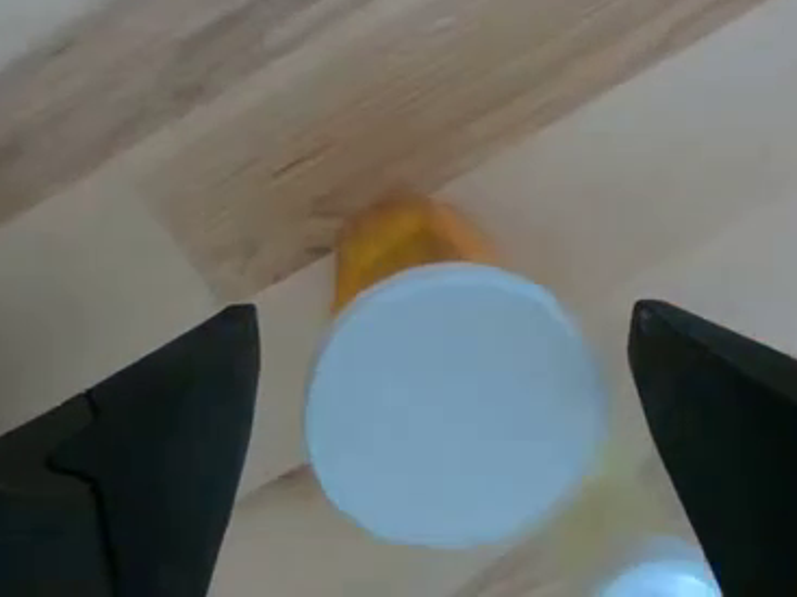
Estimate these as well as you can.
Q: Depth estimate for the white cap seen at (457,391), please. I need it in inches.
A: 4.1 in.
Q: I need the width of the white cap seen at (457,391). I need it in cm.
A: 4.4 cm.
